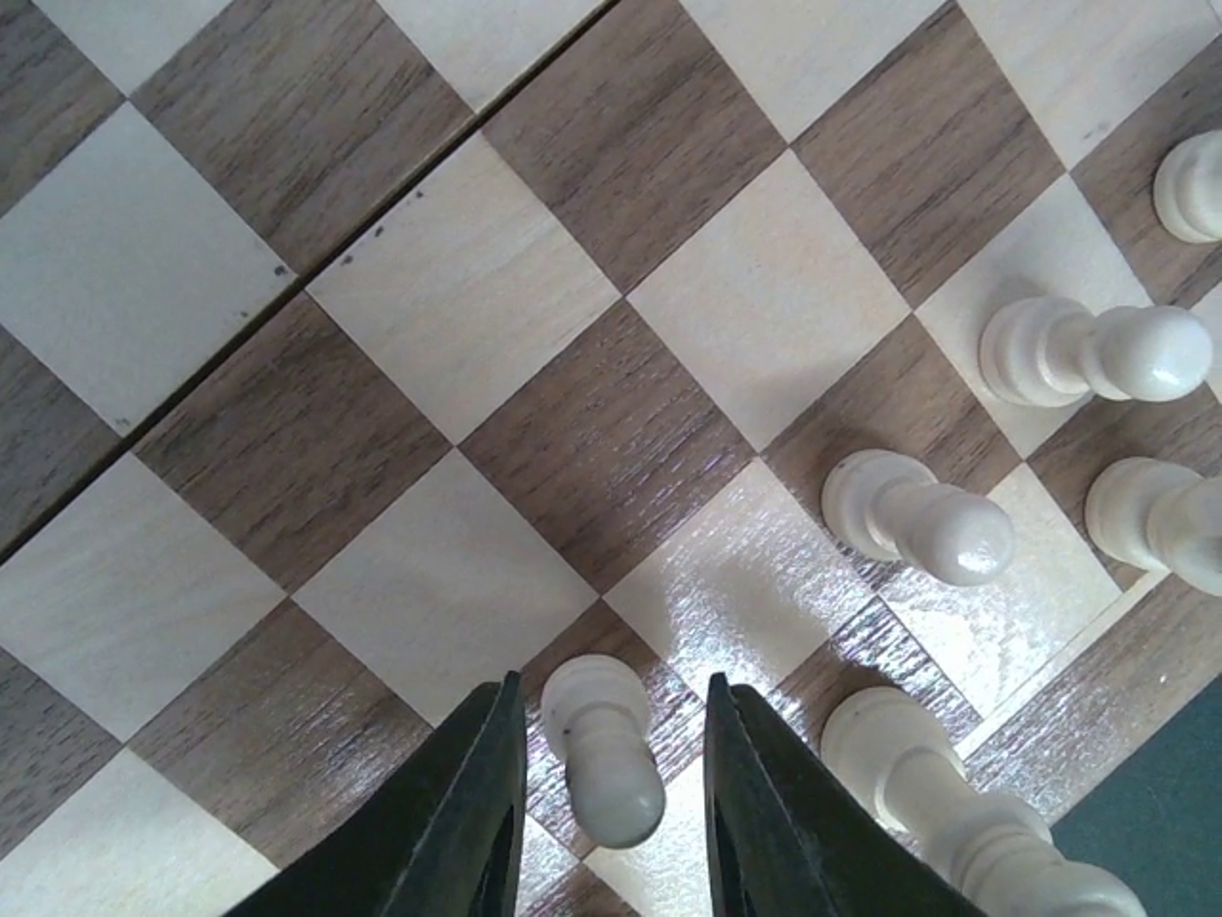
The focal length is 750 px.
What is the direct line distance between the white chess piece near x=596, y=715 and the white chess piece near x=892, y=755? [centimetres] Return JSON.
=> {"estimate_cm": 4.2}
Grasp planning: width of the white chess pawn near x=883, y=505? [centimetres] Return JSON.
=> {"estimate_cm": 1.0}
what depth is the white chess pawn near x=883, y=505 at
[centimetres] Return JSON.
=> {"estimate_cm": 9.8}
